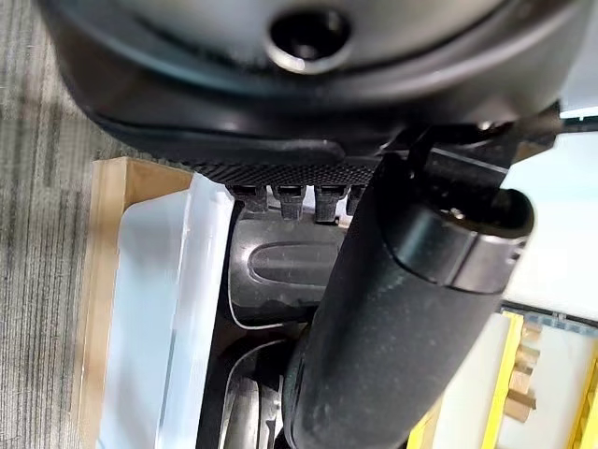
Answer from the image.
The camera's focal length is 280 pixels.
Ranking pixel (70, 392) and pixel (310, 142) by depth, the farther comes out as pixel (70, 392).
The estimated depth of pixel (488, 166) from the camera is 2.5 inches.
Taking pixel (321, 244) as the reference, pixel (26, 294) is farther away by 4.4 inches.
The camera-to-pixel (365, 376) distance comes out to 3.0 inches.
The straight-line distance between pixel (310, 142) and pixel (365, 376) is 2.4 inches.
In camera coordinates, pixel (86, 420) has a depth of 20.7 inches.
